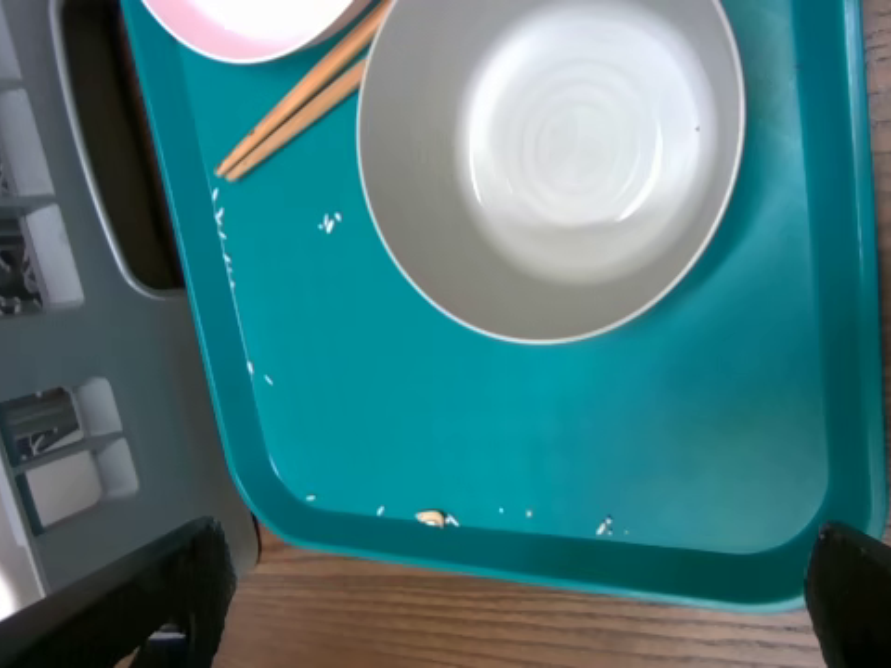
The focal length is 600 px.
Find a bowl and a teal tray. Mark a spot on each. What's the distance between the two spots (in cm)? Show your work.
Bowl: pixel (552, 112), depth: about 21.2 cm
Teal tray: pixel (689, 425), depth: about 21.5 cm
Gap across the image: about 12.2 cm
Depth gap = 21.5 - 21.2 = 0.3 cm
Total distance = sqrt(gap across the image^2 + depth gap^2) = sqrt(12.2^2 + 0.3^2) = 12.2 cm
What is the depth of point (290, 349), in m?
0.299
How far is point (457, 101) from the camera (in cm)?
21.8
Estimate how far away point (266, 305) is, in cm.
30.1
